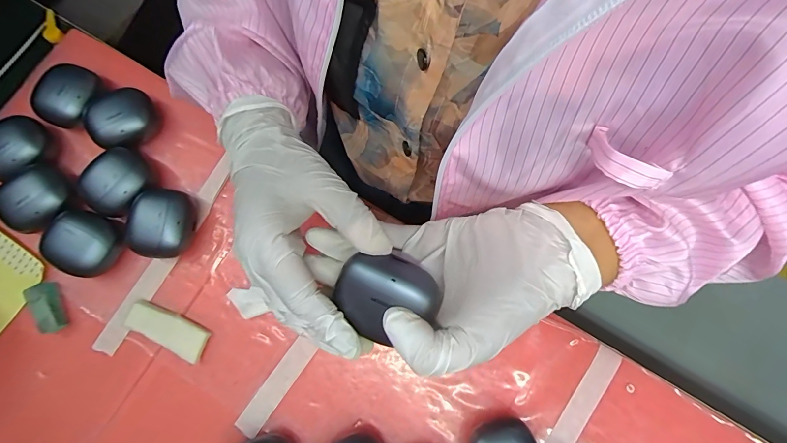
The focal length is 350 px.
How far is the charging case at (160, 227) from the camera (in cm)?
29.7
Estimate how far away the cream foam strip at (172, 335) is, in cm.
29.1
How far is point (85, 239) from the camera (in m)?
0.283
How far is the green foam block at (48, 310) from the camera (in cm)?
28.8
